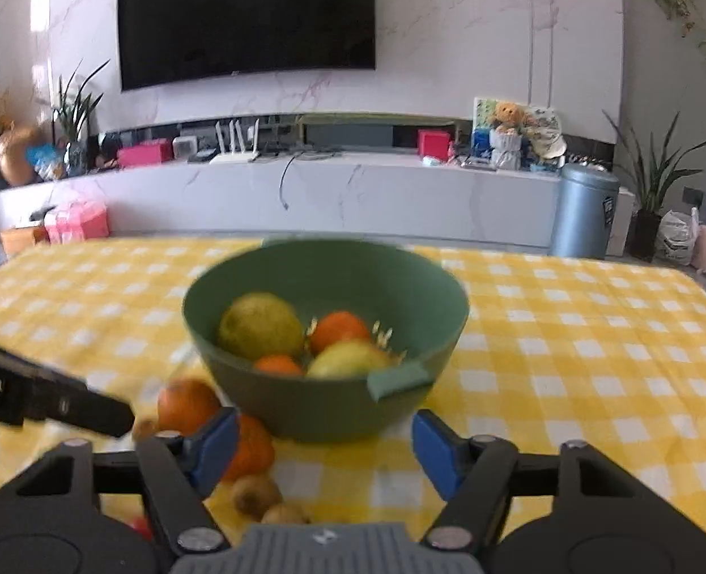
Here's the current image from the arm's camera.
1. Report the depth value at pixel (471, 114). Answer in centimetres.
175.5 centimetres
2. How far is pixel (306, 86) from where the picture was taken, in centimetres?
175.1 centimetres
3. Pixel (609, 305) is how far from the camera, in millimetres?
442 millimetres
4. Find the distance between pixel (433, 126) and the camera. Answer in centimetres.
181.6 centimetres
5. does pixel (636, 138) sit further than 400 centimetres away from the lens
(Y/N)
N
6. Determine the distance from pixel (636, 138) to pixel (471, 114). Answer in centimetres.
88.3 centimetres
